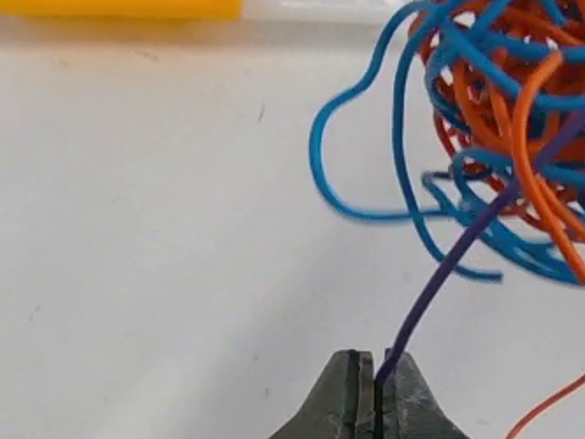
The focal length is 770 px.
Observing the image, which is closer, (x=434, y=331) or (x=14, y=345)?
(x=14, y=345)

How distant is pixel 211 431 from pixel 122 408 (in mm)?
37

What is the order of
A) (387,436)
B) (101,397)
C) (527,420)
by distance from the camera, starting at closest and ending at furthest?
1. (387,436)
2. (101,397)
3. (527,420)

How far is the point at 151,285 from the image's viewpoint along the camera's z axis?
348 mm

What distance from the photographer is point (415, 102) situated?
45.4 cm

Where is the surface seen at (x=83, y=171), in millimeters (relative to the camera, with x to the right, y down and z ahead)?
(-98, -22, 376)

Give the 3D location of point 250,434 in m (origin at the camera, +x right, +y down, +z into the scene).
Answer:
(-0.017, 0.090, 0.317)

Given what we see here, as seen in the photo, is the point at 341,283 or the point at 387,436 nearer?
the point at 387,436

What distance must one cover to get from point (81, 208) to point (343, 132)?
148mm

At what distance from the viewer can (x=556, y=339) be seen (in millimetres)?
380

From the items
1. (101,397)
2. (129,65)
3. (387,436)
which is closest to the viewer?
(387,436)

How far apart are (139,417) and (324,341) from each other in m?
0.09

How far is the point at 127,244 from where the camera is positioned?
35.8 cm

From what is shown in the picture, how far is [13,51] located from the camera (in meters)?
0.41

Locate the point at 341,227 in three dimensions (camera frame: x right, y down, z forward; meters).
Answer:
(0.026, 0.004, 0.390)

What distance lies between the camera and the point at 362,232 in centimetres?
39.1

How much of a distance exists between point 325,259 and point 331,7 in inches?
6.19

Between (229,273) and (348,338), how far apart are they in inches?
2.51

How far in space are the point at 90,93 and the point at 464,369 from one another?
0.23 meters

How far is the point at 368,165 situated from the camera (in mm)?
418

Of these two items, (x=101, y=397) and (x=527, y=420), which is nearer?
(x=101, y=397)

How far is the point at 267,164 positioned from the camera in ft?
1.32

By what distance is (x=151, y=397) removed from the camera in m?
0.32
